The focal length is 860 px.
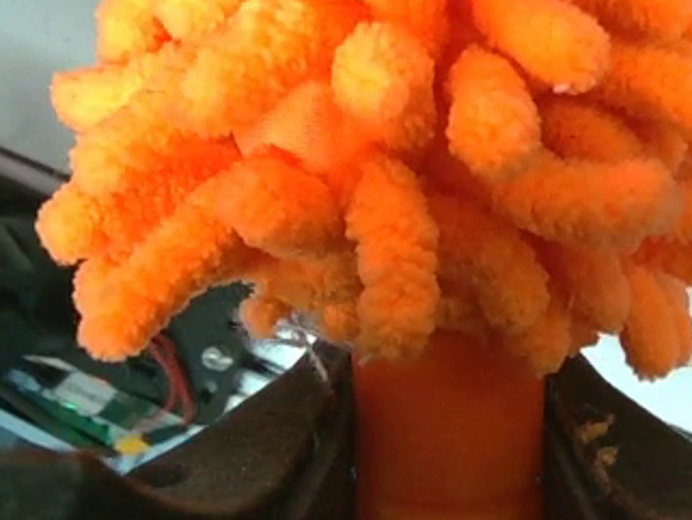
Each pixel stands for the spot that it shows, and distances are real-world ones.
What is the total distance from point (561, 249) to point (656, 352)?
21 millimetres

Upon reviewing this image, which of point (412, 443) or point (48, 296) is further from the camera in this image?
point (48, 296)

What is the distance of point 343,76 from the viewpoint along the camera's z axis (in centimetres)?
8.2

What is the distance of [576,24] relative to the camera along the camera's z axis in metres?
0.08

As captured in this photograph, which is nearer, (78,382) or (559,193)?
(559,193)

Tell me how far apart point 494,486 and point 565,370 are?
0.02 m

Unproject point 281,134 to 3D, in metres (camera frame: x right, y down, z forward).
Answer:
(-0.006, -0.013, 0.088)

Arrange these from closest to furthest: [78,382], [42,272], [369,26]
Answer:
1. [369,26]
2. [42,272]
3. [78,382]

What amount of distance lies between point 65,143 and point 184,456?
0.39 meters

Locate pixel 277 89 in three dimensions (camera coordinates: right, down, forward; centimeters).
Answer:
(-0.7, -1.7, 8.5)

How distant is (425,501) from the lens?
0.11m

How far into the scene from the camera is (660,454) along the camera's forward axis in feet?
0.28

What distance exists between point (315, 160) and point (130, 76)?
0.078 feet

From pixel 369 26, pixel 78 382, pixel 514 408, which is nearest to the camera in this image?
pixel 369 26

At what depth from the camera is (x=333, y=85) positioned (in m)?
0.08

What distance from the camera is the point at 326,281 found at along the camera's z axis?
0.312ft

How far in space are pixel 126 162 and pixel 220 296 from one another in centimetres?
32.4

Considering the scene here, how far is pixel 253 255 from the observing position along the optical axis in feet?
0.31

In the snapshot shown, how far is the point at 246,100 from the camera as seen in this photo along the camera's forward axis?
85 mm

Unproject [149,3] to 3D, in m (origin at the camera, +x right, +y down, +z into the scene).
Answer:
(-0.021, -0.027, 0.093)

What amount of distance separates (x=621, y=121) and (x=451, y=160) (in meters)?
0.02

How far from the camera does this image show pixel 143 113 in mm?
92
